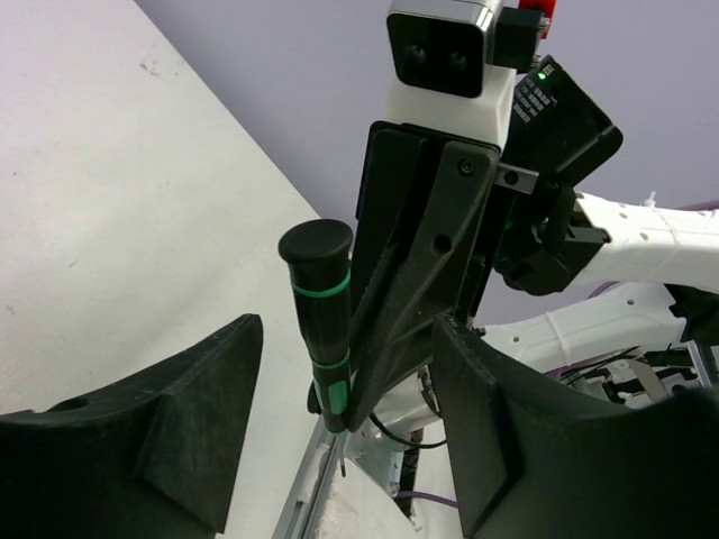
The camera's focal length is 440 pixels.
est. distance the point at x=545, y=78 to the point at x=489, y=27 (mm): 91
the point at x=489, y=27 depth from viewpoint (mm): 160
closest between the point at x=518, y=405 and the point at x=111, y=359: point at x=518, y=405
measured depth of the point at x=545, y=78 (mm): 234
